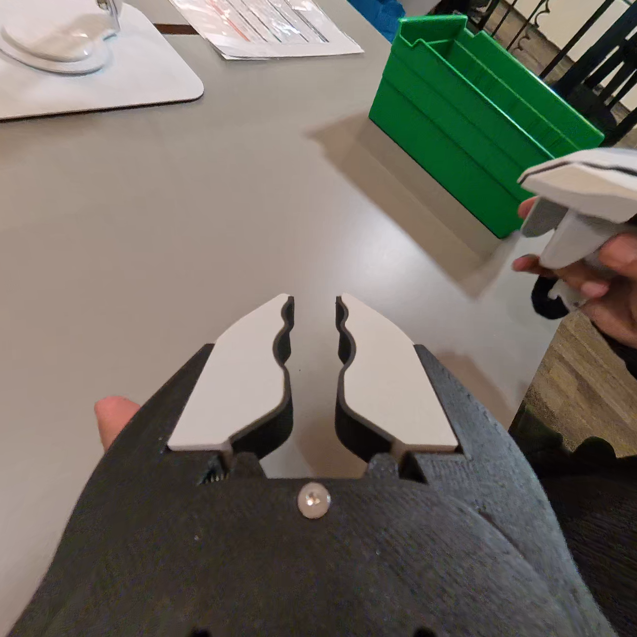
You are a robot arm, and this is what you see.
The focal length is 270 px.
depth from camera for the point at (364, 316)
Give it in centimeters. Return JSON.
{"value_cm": 11.0}
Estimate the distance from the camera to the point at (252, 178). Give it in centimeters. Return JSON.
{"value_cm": 27.6}
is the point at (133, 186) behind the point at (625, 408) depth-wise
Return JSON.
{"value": false}
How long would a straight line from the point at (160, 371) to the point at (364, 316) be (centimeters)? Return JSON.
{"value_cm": 14.8}
